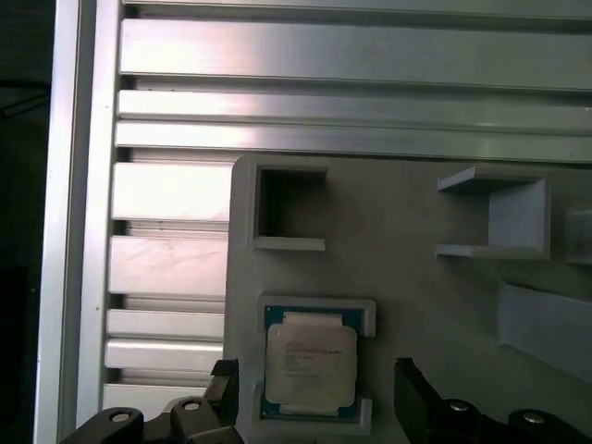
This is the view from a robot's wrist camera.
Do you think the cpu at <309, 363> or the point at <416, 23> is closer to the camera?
The cpu at <309, 363>

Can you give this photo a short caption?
Robot gripper above a grey fixture

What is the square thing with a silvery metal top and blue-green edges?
It's a computer processor, or CPU.

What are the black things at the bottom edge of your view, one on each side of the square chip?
They are the fingers of your gripper.

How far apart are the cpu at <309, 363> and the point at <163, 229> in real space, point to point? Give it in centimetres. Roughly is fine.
Approx. 10 centimetres

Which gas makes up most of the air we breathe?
Nitrogen

